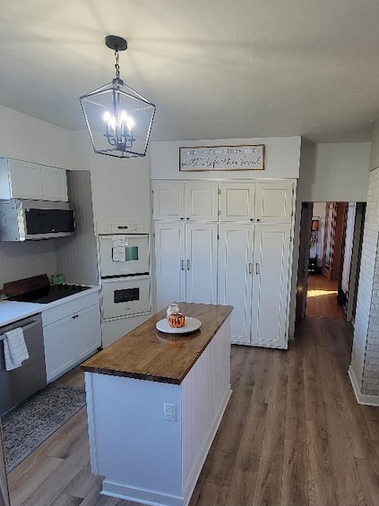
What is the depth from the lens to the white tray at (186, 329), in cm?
222.9
